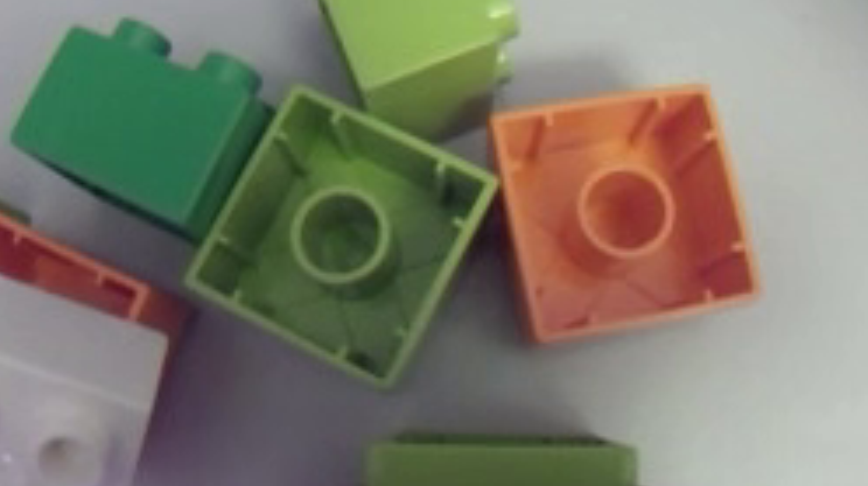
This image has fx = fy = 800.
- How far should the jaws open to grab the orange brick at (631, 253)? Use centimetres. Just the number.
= 3.1
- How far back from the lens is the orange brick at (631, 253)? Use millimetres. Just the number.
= 104
